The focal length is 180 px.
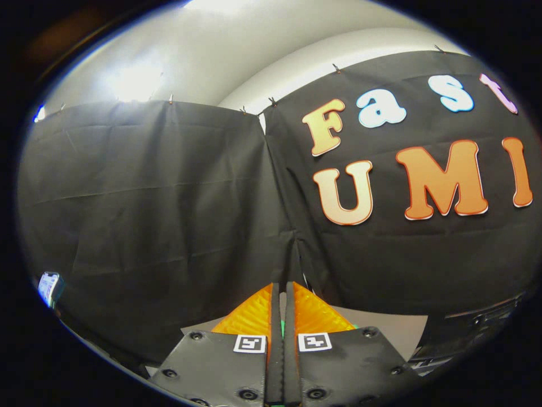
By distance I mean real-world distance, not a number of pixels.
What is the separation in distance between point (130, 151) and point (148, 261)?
2.152 ft

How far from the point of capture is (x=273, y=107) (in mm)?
1366

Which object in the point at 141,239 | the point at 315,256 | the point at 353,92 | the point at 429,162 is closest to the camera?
the point at 429,162

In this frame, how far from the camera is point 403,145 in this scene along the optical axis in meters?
0.622

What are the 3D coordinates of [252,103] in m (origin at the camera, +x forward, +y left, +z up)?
(1.636, 0.204, 1.181)

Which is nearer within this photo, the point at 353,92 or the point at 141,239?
the point at 141,239

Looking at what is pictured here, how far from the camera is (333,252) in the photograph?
1007 mm

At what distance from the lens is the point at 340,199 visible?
93.7 centimetres

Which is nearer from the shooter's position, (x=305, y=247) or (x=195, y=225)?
(x=195, y=225)

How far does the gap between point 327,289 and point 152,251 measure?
1.091 meters

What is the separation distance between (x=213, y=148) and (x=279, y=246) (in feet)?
2.672

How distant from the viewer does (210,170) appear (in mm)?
1011

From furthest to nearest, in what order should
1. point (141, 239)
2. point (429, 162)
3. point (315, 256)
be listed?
point (315, 256) → point (141, 239) → point (429, 162)

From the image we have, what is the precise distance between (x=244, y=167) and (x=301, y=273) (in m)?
0.892

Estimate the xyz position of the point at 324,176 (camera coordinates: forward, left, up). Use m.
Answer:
(1.009, -0.300, 0.180)

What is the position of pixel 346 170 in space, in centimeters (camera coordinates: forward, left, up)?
(88.7, -38.6, 19.6)

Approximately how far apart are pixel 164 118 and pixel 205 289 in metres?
1.160

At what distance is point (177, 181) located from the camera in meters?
0.876

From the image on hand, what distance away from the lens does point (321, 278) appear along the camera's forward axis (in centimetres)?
110.4

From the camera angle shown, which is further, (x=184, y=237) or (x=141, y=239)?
(x=184, y=237)

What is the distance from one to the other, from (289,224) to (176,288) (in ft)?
2.740

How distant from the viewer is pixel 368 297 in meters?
0.810

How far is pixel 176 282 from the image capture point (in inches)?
28.43
